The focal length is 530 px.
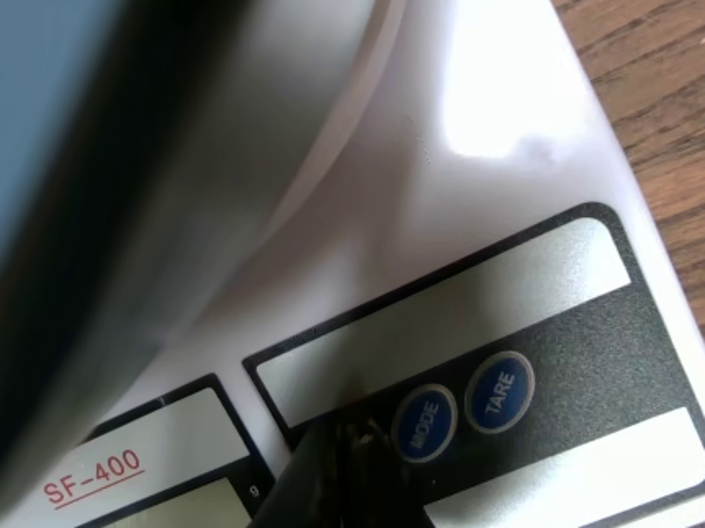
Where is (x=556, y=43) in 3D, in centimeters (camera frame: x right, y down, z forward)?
(3.3, -3.5, 8.4)

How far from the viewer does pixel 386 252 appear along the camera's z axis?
3.56 inches

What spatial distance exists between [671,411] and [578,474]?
1.9 centimetres

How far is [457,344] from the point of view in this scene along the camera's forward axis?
91 millimetres

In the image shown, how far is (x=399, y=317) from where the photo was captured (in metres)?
0.091

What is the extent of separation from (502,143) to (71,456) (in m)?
0.100

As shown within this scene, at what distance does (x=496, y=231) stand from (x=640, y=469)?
1.93 inches

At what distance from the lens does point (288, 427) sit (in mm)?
97

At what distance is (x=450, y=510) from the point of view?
0.097 metres

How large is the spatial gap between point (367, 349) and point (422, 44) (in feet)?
0.170

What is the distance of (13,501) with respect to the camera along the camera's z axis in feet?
0.351

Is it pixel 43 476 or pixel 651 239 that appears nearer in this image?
pixel 651 239

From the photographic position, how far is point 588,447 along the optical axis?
0.092 metres

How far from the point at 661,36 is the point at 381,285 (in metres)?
0.072

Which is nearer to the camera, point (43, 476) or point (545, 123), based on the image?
point (545, 123)

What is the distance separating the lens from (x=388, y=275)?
9.1 cm

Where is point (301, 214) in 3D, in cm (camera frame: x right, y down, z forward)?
(-0.9, -0.8, 9.2)

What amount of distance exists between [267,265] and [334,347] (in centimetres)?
1.9

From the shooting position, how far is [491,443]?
0.094 meters

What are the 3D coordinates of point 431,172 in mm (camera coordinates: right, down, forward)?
(13, -15, 88)
